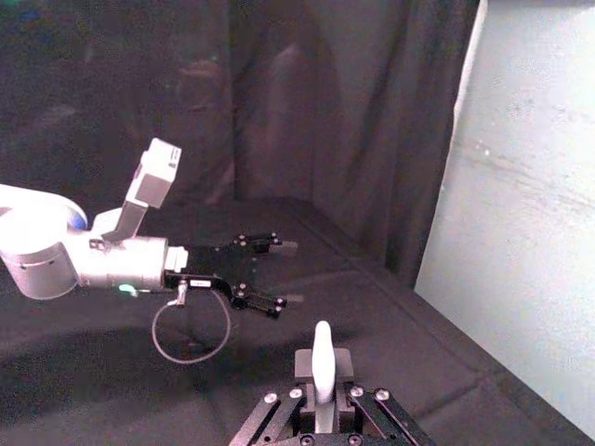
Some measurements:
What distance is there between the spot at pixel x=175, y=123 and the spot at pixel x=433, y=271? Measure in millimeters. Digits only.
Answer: 731
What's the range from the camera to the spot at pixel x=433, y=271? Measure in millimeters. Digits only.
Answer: 966
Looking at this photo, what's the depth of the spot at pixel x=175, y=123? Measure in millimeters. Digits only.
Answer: 764
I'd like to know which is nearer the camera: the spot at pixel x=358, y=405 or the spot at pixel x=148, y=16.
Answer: spot at pixel x=358, y=405
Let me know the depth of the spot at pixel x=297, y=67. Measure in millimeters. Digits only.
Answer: 783
